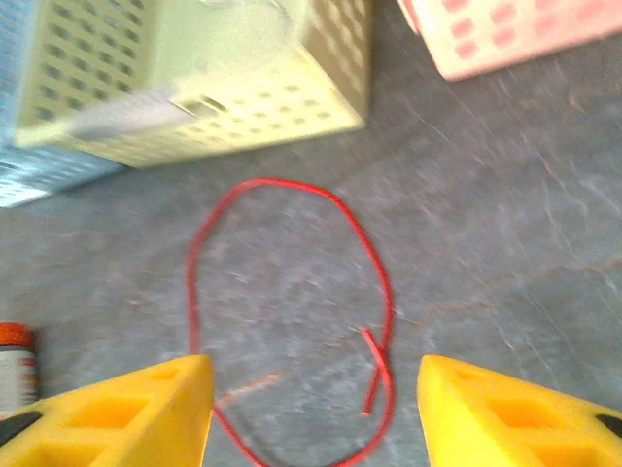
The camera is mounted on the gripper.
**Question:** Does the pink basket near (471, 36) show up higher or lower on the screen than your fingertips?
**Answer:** higher

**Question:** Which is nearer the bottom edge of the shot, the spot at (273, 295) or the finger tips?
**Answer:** the finger tips

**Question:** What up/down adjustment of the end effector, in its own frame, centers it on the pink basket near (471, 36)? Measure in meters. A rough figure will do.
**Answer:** up 0.08

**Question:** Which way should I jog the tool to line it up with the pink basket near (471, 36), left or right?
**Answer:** right

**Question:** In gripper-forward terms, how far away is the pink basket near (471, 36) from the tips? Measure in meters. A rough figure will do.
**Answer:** 0.10

